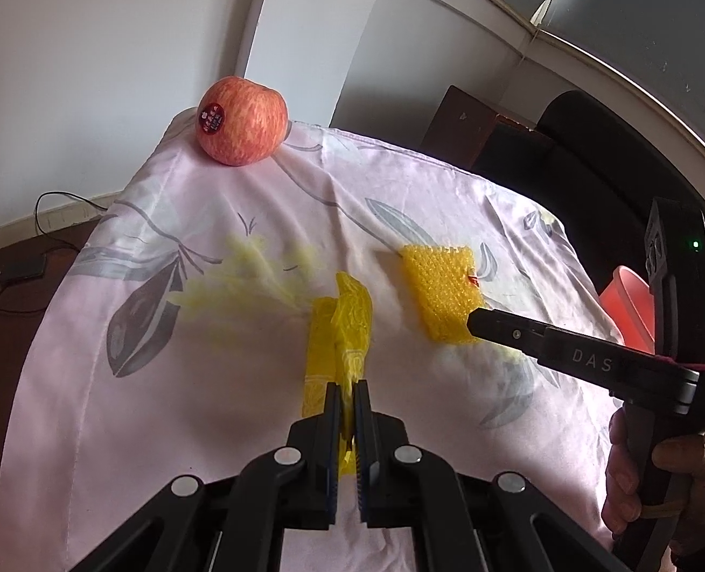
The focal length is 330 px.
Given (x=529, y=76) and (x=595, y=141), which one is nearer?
(x=595, y=141)

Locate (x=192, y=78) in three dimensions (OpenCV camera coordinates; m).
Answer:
(-0.396, -0.532, 0.647)

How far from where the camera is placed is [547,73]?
1110mm

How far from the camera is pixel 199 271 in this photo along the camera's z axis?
0.585 ft

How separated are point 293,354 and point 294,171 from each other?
0.183 metres

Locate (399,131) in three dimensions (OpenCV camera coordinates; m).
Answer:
(0.200, -0.663, 1.299)

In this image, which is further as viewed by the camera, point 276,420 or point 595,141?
point 595,141

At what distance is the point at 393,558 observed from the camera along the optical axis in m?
0.107

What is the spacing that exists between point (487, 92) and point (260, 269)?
5.298ft

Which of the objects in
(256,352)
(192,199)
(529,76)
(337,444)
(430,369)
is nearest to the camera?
(337,444)

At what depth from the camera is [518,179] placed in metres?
1.012

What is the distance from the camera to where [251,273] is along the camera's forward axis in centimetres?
19.0

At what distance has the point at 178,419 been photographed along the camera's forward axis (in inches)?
4.72

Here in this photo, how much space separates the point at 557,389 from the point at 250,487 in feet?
0.790

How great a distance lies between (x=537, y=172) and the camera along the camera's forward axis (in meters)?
1.028

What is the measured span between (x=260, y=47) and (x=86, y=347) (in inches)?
29.22

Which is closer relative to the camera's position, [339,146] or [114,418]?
[114,418]

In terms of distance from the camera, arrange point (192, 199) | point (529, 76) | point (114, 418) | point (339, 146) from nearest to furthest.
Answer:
point (114, 418), point (192, 199), point (339, 146), point (529, 76)

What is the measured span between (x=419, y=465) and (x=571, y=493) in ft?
0.585

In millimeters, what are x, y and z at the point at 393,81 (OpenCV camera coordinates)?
(156, -777, 1079)

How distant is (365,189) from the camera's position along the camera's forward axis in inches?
11.83

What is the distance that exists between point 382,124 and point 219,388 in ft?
4.307

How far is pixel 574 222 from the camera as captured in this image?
94.2cm
